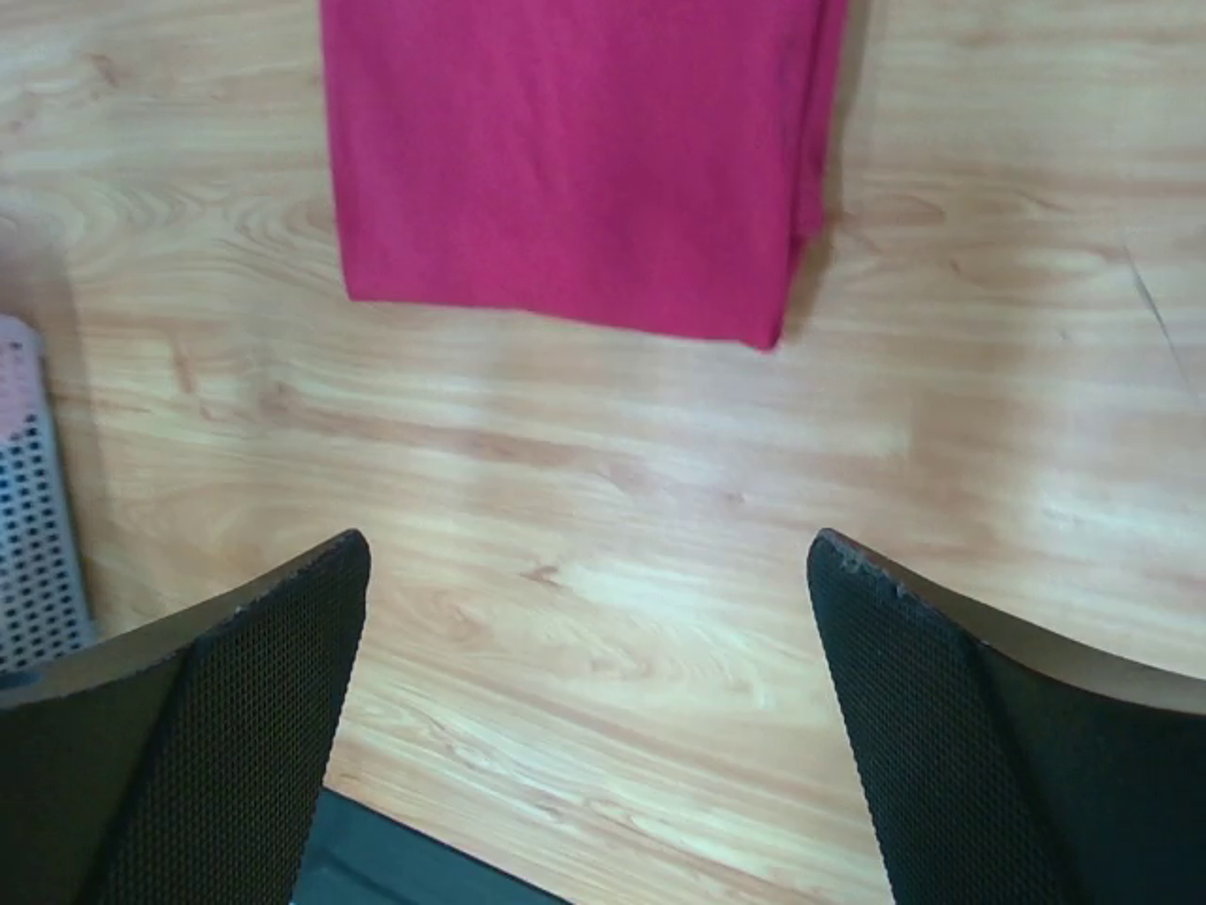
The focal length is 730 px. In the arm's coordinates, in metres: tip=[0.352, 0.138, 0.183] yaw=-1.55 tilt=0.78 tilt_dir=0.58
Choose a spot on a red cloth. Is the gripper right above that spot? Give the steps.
Red cloth: pixel (600, 161)
Going straight down, the gripper lands at: (788, 415)
Offset right in the picture: about -0.074 m
Offset up in the picture: about 0.099 m
Picture right, in the arm's axes = (cos(yaw), sin(yaw)) = (cos(-1.55), sin(-1.55)) = (0.021, -1.000)
Picture up, in the arm's axes = (-sin(yaw), cos(yaw)) = (1.000, 0.021)
Move = offset right * picture right + offset up * picture up = -0.074 * (0.021, -1.000) + 0.099 * (1.000, 0.021) = (0.097, 0.076) m
Goal = tip + move = (0.352, 0.138) + (0.097, 0.076) = (0.449, 0.214) m
Distance to move = sqrt(0.097^2 + 0.076^2) = 0.123 m
Lined up (within 0.02 m)? 0.123 >= 0.02, so no
